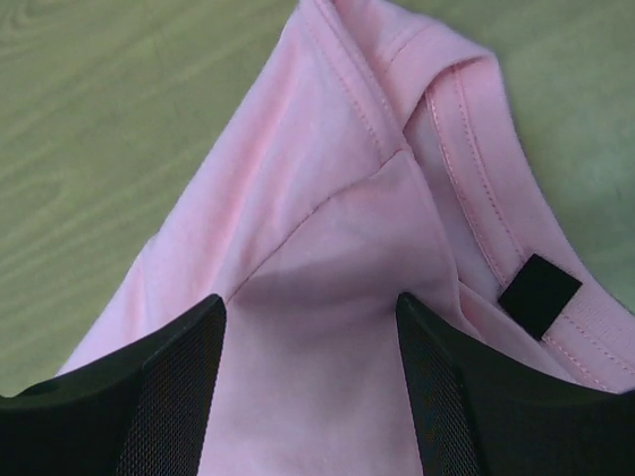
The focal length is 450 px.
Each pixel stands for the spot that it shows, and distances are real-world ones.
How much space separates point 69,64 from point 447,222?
6.92 inches

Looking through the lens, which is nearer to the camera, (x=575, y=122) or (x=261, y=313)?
(x=575, y=122)

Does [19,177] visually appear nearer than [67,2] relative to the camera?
No

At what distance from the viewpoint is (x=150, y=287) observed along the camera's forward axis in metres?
0.181

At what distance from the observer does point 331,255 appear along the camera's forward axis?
14.9 cm

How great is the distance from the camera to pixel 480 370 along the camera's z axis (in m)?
0.082

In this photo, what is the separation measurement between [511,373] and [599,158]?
8.0cm

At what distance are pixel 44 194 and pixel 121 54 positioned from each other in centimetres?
7.8

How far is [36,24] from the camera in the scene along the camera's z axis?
7.93 inches

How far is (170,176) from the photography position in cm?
18.3

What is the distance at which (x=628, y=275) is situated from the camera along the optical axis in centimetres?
12.6

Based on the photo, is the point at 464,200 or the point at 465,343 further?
the point at 464,200

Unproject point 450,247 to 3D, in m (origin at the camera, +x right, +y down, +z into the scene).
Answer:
(0.042, 0.003, 0.139)

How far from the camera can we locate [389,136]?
137 mm

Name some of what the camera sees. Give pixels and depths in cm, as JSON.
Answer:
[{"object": "collar", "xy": [494, 163], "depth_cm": 13.2}]

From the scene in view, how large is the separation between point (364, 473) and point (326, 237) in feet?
0.286

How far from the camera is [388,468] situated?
0.156 meters

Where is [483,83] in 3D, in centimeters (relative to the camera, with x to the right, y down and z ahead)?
(4.9, -4.6, 13.0)
